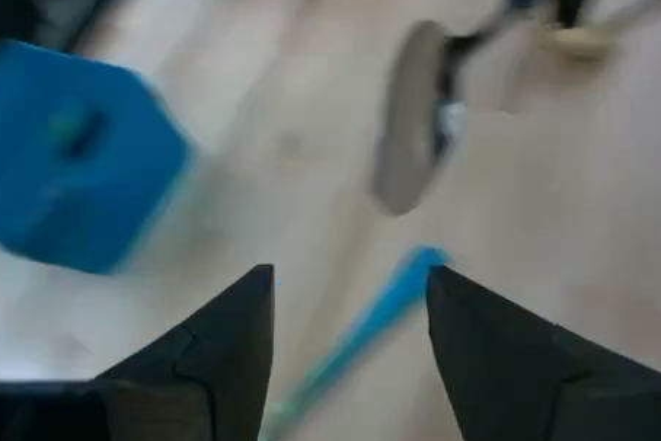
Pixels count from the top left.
Relative to my fingers, the blue bin near (50, 160) is on my left.
In camera coordinates, the blue bin near (50, 160) has a depth of 38.6 centimeters.
